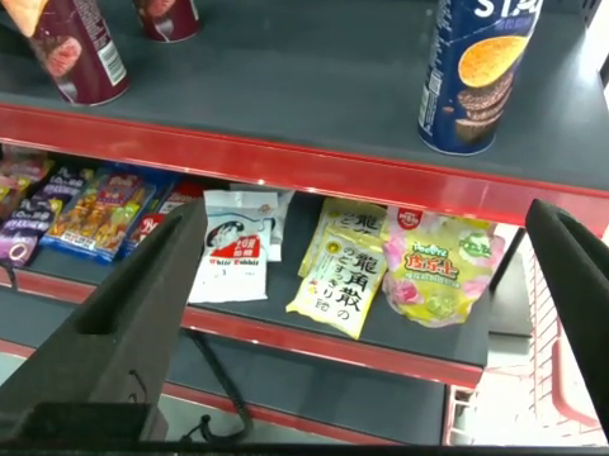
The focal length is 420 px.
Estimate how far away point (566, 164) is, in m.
0.33
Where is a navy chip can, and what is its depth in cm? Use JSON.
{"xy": [484, 27], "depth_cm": 25.3}
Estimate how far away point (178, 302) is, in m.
0.10
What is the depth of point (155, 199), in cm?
86.1
